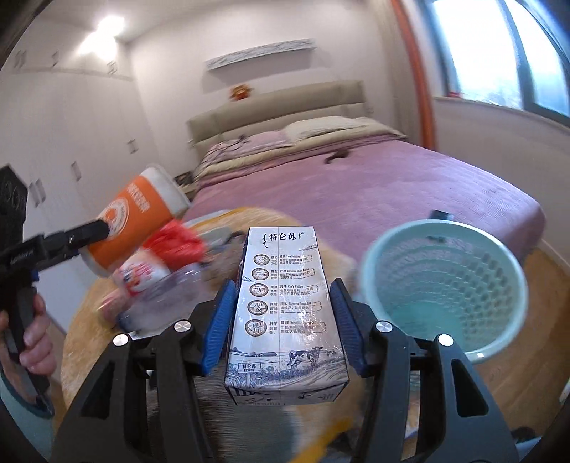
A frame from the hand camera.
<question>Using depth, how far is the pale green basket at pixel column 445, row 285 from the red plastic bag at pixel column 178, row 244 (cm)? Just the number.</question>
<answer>47.3</answer>
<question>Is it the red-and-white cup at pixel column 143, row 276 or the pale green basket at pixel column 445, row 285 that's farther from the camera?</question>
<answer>pale green basket</answer>
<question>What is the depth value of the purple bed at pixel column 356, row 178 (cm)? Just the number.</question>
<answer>103.2</answer>
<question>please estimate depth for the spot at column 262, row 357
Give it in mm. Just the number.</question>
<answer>86</answer>
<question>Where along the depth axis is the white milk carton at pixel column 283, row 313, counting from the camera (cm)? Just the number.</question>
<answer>11.0</answer>
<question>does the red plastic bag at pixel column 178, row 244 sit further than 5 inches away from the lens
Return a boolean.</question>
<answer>true</answer>
